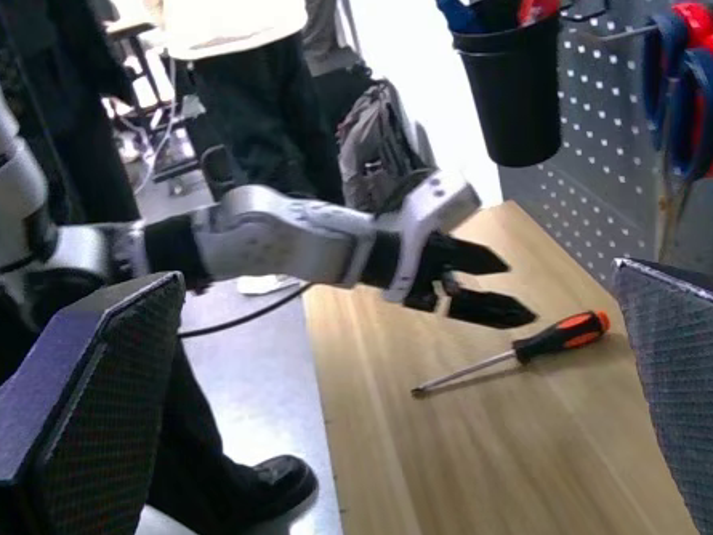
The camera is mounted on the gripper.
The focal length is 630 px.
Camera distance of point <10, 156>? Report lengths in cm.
39.0 cm.

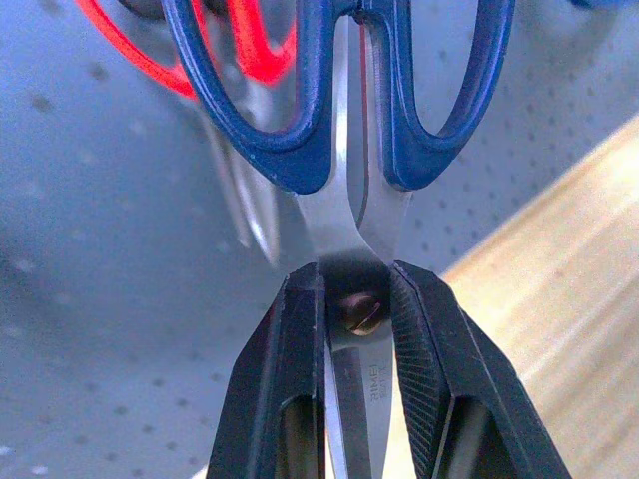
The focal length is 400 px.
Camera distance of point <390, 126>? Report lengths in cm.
8.6 cm.

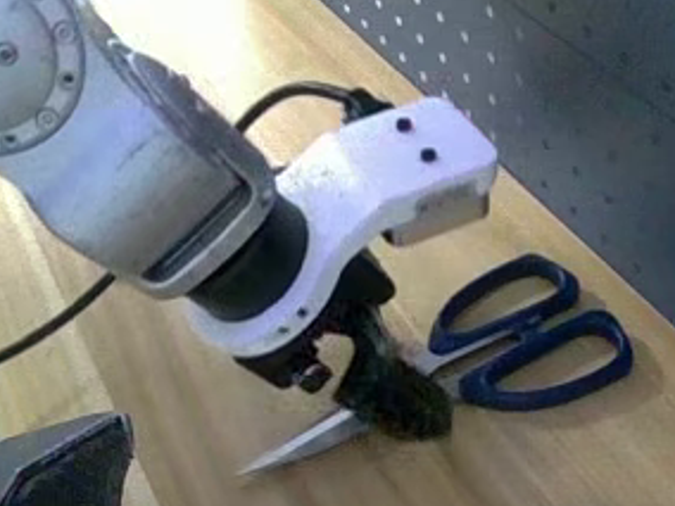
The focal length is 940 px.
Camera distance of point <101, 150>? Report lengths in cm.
27.9 cm.

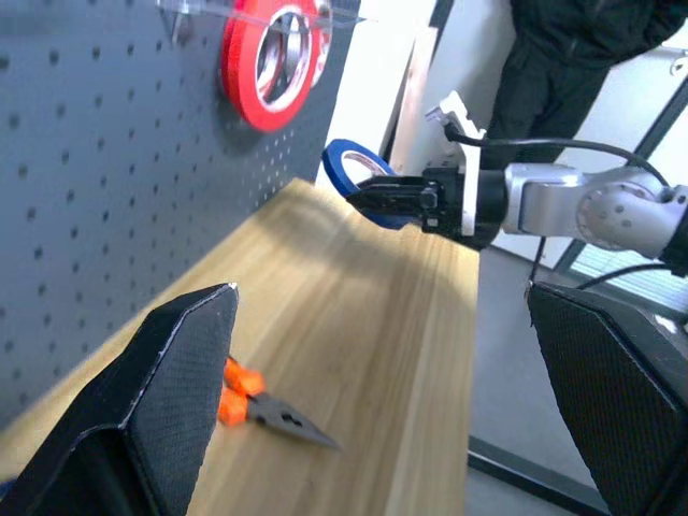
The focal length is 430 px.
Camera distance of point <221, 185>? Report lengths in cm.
37.8 cm.

